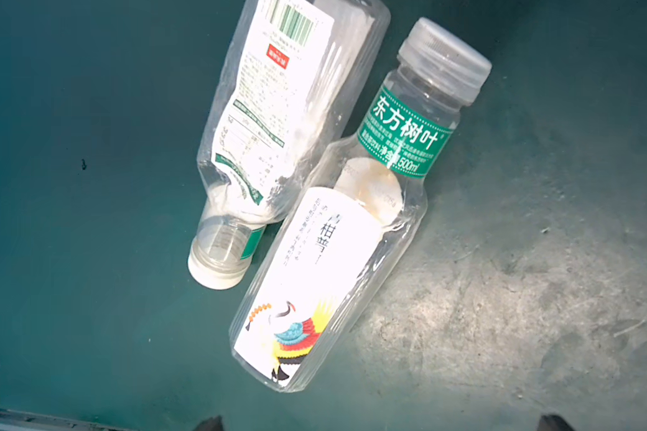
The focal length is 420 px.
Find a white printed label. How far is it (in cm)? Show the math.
Location: (334, 232)
Opposite edges: (271, 266), (341, 305)
Span in the image = √((341 - 271)² + (305 - 266)²) = 80 px
Actual span ≈ 4.1 cm
Depth = focal length · actual span / span in the image = 420 · 4.1 / 80 = 21.5 cm
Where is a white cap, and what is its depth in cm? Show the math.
Location: (433, 53)
Opposite edges: (407, 37), (481, 84)
Span in the image = √((481 - 407)² + (84 - 37)²) = 88 px
Actual span ≈ 3.7 cm
Depth = focal length · actual span / span in the image = 420 · 3.7 / 88 = 17.7 cm
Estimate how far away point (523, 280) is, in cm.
22.6
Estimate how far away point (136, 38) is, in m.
0.320
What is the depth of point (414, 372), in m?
0.271
